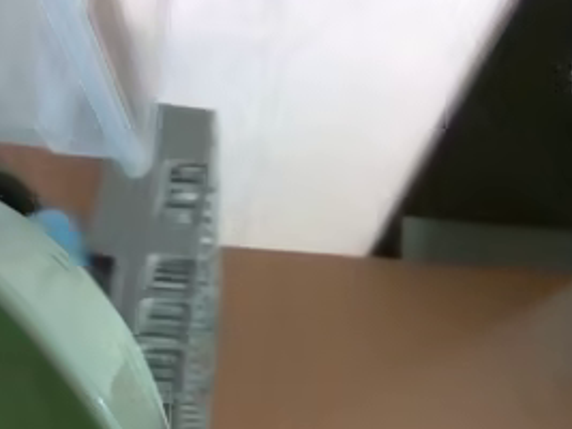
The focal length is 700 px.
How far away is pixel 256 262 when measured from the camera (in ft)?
4.213

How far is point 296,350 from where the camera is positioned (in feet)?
4.032

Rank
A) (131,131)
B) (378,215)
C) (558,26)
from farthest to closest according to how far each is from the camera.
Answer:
(378,215)
(558,26)
(131,131)

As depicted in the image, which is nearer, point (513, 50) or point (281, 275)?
point (513, 50)

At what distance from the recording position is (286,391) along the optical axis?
1.200m

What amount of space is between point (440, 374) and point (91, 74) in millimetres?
1140

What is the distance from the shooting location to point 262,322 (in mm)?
1242

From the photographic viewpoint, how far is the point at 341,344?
1239 millimetres

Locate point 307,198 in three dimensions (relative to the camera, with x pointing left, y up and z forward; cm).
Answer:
(-2.8, 2.4, 107.7)

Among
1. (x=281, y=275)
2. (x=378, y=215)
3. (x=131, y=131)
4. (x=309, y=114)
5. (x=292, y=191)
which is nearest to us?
(x=131, y=131)

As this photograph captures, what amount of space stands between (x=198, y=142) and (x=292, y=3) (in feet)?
0.508

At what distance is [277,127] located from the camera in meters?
0.878

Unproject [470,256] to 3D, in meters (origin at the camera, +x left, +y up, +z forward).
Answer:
(-0.313, -0.074, 1.273)

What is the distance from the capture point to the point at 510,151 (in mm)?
955

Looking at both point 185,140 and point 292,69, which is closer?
point 185,140

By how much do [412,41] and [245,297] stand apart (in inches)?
25.76

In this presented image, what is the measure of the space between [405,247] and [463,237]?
0.099 meters

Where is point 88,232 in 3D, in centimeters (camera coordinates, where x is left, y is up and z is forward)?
(17.0, -1.5, 58.2)

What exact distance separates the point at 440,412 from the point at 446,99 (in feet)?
1.977

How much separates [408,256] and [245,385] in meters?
0.372

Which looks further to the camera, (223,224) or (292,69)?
(223,224)

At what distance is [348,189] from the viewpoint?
41.51 inches

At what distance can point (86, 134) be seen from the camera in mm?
221
